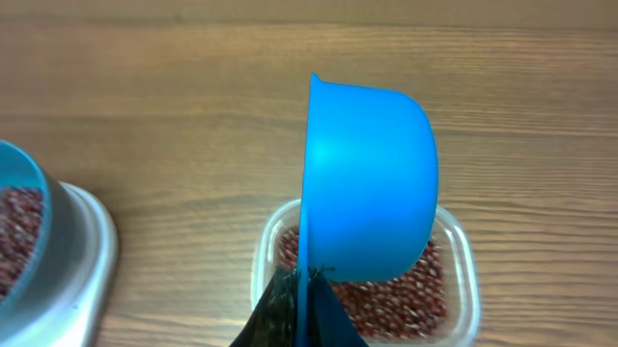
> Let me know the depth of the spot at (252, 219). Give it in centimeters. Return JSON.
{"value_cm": 31.6}
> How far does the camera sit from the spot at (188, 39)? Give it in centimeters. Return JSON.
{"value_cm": 42.0}
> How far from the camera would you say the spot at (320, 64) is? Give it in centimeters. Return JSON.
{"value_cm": 39.9}
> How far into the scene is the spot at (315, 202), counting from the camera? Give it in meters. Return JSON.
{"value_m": 0.092}
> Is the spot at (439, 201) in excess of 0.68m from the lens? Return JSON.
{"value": false}
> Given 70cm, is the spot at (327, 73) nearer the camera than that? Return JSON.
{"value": true}
